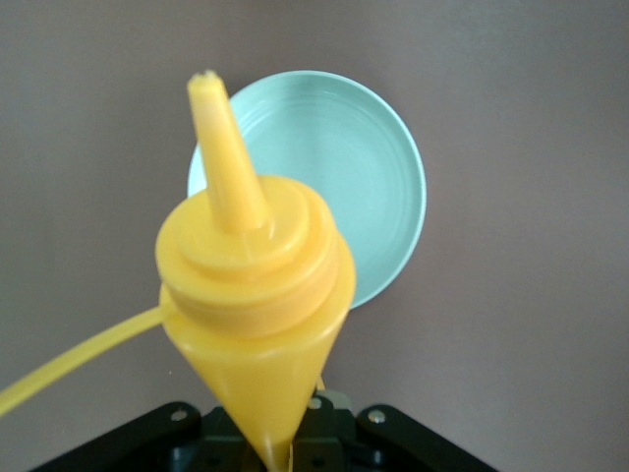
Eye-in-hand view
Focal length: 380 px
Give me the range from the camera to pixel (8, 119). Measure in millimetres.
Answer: About 389 millimetres.
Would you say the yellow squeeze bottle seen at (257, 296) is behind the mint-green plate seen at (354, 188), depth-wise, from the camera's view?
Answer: No
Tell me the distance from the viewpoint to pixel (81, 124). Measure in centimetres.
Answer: It's 37.2 centimetres away.
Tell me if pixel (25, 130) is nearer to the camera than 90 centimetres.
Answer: Yes
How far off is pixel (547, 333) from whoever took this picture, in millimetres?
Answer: Maybe 304 millimetres.
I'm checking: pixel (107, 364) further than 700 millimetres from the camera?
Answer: No
